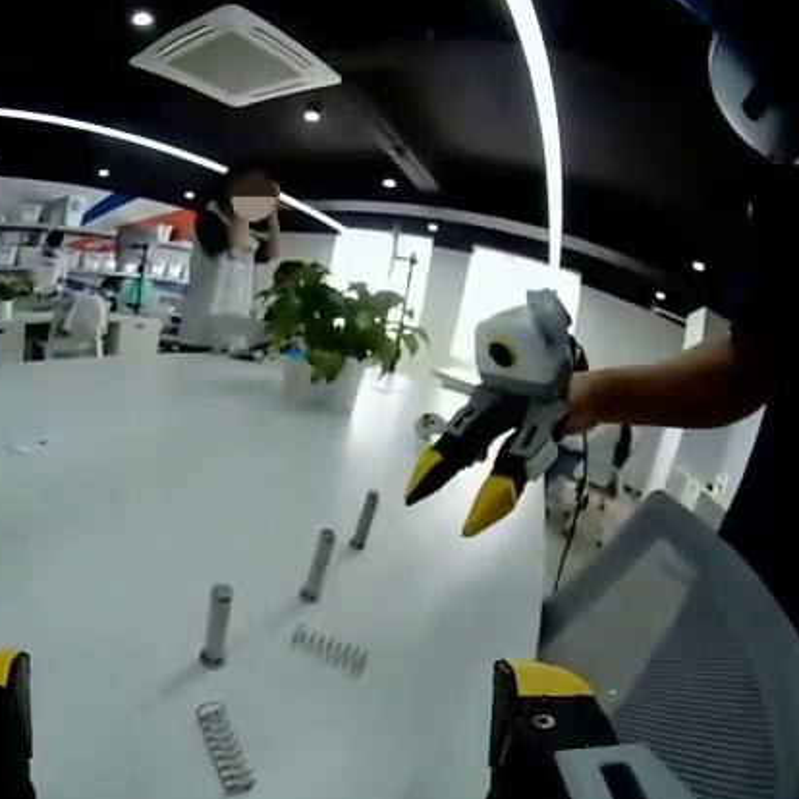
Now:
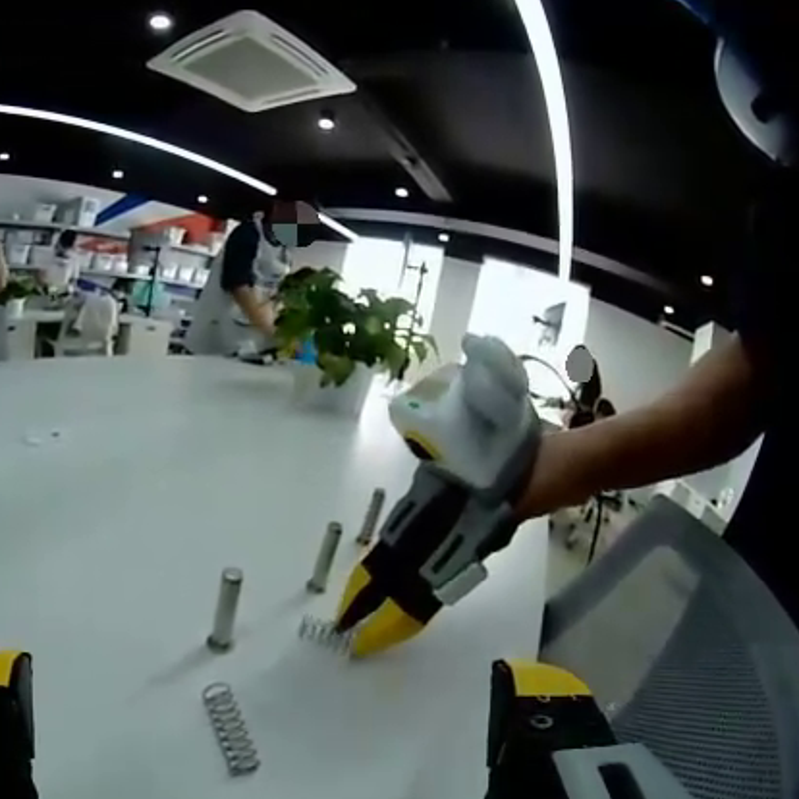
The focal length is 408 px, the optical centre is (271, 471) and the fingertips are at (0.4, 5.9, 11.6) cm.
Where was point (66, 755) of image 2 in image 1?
[64, 771]
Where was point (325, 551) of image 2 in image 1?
[317, 558]
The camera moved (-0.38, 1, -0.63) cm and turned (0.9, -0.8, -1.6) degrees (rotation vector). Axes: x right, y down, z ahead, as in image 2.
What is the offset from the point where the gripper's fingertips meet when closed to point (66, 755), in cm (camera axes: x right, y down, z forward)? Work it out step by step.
Match in image 1: (64, 771)
Lens distortion: too large to triangulate
Depth ≈ 13.9 cm
Right of the camera ≈ -9.6 cm
Down from the camera ≈ 13.4 cm
From the fingertips = (right, down, depth) - fingertips = (-9.6, 13.4, 13.9) - (0.4, 5.9, 11.6) = (-10.0, 7.5, 2.3) cm
Between the fingers? no
